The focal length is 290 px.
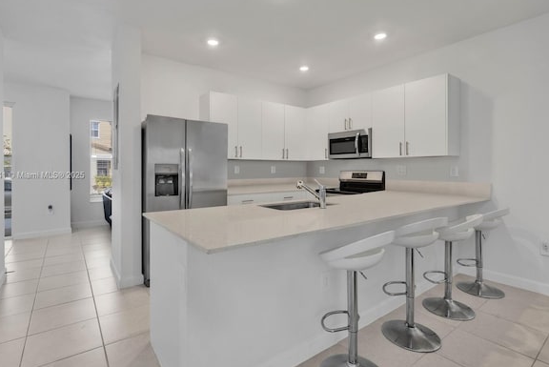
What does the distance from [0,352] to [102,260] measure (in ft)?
6.51

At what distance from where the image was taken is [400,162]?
385cm

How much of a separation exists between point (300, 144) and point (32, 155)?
15.3 ft

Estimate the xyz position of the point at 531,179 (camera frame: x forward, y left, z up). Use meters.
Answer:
(2.87, -2.46, 0.04)

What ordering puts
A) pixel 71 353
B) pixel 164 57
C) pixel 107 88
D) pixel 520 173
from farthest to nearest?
pixel 107 88
pixel 164 57
pixel 520 173
pixel 71 353

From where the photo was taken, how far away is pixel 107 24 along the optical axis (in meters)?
2.85

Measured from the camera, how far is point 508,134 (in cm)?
299

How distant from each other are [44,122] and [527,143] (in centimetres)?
691

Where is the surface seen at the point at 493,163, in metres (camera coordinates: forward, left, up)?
(3.10, -2.27, 0.21)

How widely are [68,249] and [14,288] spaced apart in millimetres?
1530

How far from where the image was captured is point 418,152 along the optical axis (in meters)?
3.35

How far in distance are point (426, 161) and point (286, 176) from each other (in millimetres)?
2162

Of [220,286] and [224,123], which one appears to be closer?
[220,286]

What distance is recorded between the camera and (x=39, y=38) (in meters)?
3.21

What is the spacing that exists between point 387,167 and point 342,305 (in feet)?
7.88

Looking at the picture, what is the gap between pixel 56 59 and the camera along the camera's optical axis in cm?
381

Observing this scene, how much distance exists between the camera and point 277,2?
246 cm

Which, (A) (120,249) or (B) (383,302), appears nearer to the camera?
(B) (383,302)

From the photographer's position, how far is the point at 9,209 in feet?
20.6

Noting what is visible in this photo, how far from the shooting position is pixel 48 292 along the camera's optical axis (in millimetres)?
2866

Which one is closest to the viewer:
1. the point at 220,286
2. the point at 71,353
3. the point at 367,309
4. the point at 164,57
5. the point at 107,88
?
the point at 220,286

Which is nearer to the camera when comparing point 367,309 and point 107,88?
point 367,309

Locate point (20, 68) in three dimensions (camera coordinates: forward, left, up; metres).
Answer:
(4.14, 3.68, 1.67)
